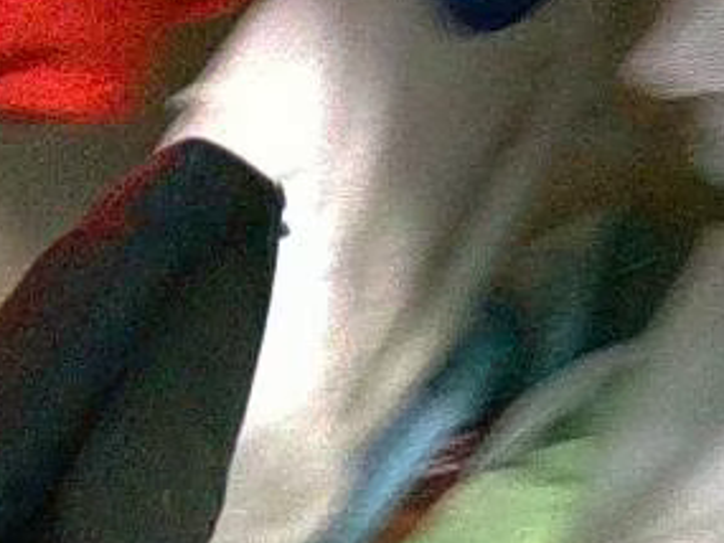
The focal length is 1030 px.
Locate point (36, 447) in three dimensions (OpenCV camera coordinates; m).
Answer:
(-0.018, 0.010, 0.064)

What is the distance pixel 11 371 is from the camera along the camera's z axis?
0.225ft

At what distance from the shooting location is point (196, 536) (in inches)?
3.57

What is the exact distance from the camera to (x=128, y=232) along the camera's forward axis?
0.080 meters

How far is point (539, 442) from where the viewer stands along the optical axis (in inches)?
15.74

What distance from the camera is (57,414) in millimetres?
66

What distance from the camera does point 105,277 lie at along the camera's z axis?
0.245ft

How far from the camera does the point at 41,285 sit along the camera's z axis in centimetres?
7.5

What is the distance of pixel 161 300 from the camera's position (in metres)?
0.075

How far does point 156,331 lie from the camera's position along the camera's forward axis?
0.241ft

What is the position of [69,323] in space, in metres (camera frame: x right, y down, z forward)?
(-0.018, 0.003, 0.071)
